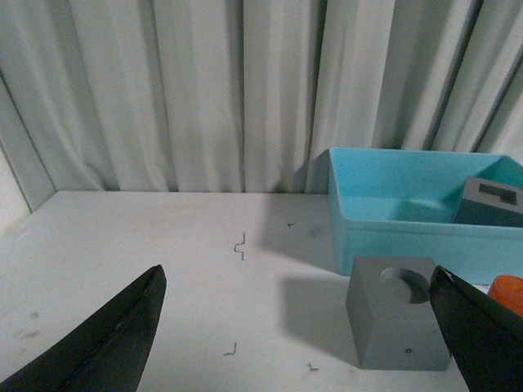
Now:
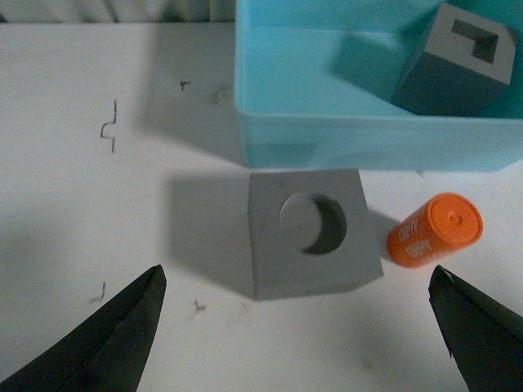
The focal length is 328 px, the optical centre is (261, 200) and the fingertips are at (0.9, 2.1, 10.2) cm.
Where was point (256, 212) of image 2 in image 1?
[363, 275]
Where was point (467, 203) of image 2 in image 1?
out of view
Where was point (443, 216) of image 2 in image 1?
[509, 288]
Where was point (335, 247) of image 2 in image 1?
[425, 300]
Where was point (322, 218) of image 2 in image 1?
[410, 289]
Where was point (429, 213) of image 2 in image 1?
[496, 286]
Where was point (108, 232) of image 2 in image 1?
[239, 309]
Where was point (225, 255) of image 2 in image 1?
[330, 332]
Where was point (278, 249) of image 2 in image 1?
[383, 298]
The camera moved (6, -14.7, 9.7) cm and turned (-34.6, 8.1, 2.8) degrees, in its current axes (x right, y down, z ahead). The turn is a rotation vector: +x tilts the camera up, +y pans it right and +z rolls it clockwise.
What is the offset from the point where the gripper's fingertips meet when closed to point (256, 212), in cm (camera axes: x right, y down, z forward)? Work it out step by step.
In image 1: (363, 275)
Lens distortion: small
Corrected for the turn = (363, 275) rotated by (34.6, -8.1, -2.8) degrees = (315, 66)
Shift in y = 66 - 212 = -146 px
Pixels from centre = 66 - 200 = -134 px
Depth = (focal length * move down - pixels from centre * move ahead) / shift = (328 * (-14.7) - (-134) * 9.7) / (-146) = (-4821.6 - (-1299.8)) / (-146) = -3521.8 / (-146) = 24.1 cm
Right of the camera = (x - centre x) * depth / focal length = (256 - 261) * 24.1 / 328 = -0.4 cm
Down from the camera = (y - centre y) * depth / focal length = (212 - 200) * 24.1 / 328 = 0.9 cm
Offset = (right, down, depth) - fingertips = (-0.4, 0.9, 24.1) - (0.9, 2.1, 10.2) = (-1.3, -1.2, 13.9) cm
Between the fingers? no
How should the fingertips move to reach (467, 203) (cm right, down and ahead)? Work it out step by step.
In image 1: out of view, so can't triangulate
Estimated depth ≈ 26.1 cm
Right of the camera ≈ 16.6 cm
Down from the camera ≈ 0.2 cm
Offset = (right, down, depth) - fingertips = (16.6, 0.2, 26.1) - (0.9, 2.1, 10.2) = (15.7, -1.9, 15.9) cm
Between the fingers? no
